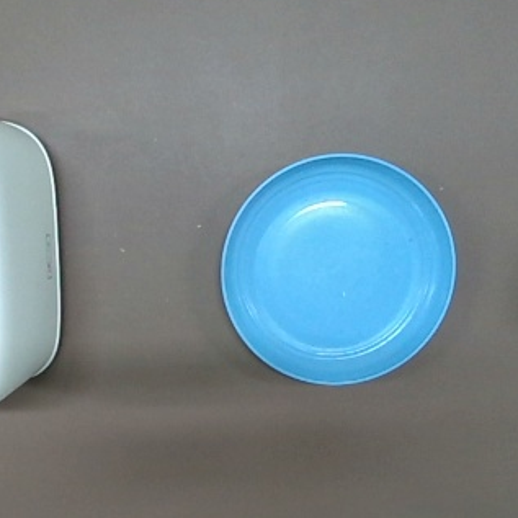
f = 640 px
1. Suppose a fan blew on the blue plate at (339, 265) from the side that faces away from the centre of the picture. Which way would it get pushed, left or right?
left
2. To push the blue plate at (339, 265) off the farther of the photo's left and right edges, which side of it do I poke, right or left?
right
